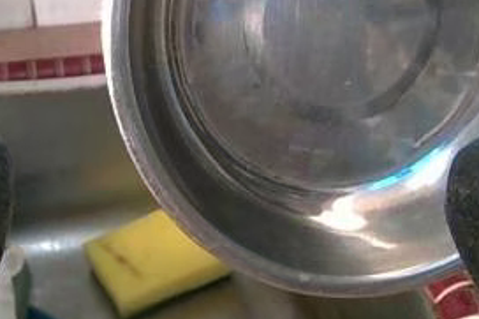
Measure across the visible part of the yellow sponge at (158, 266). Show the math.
Physical size ≈ 6.8 cm
Edges: (137, 218), (172, 298)
Size in pixels = √((172 − 137)² + (298 − 218)²) = 87 px
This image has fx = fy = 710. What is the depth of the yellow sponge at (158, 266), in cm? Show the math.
Depth = focal length × physical size ÷ size in pixels = 710 × 6.8 ÷ 87 = 55.5 cm
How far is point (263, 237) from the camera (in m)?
0.205
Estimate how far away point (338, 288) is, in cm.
19.7
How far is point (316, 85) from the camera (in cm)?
21.0
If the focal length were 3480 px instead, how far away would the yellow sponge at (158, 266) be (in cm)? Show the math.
Depth = focal length × physical size ÷ size in pixels = 3480 × 6.8 ÷ 87 = 272.0 cm
